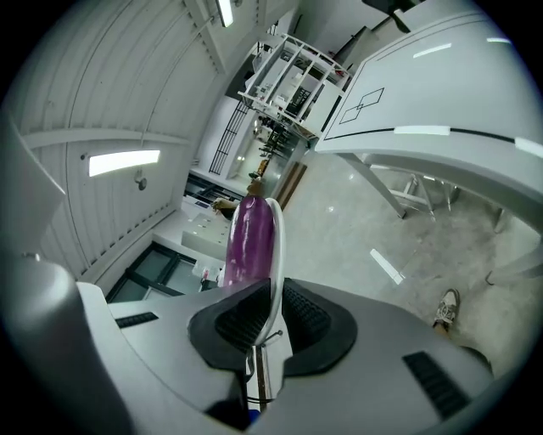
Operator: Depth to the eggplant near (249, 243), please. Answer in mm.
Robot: 116 mm
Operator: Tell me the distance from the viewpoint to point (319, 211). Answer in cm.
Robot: 171.6 cm
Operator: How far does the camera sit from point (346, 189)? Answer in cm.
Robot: 134.9 cm
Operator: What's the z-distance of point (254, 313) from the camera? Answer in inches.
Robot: 3.2 in
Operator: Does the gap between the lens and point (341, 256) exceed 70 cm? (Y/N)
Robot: Y
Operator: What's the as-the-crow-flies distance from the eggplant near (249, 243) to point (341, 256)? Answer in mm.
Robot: 1219 mm
